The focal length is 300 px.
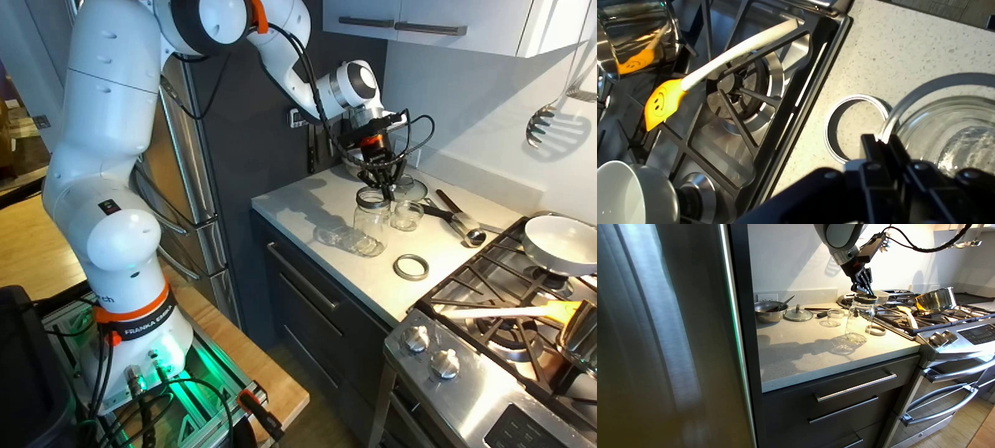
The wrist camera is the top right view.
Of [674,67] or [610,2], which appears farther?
[674,67]

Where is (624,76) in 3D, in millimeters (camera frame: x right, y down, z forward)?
(-264, -55, 497)

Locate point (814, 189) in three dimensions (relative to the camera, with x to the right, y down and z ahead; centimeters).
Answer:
(0.7, 2.9, 11.1)

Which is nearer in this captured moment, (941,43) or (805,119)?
(941,43)

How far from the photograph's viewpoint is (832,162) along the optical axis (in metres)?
0.376

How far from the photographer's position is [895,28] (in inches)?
14.08

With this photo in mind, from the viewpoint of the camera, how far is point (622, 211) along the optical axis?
51.0cm

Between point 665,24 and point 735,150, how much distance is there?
8.93 inches

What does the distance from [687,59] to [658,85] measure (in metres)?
0.096

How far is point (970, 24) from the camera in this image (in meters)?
0.311

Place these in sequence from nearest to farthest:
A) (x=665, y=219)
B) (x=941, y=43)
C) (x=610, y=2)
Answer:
(x=941, y=43) → (x=665, y=219) → (x=610, y=2)

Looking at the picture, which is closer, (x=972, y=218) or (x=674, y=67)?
(x=972, y=218)

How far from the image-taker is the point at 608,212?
49.5 centimetres

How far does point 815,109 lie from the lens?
15.90 inches

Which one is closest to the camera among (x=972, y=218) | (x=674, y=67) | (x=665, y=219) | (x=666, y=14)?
(x=972, y=218)

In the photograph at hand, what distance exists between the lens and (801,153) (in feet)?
1.327

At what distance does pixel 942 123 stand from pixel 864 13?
0.777ft

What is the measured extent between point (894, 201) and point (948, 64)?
0.885 ft

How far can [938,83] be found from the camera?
0.186m

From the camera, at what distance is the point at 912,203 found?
4.74 inches

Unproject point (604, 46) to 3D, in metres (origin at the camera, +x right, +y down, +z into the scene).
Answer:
(-0.311, -0.105, 0.530)

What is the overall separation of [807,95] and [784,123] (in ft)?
0.158

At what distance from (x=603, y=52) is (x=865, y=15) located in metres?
0.431
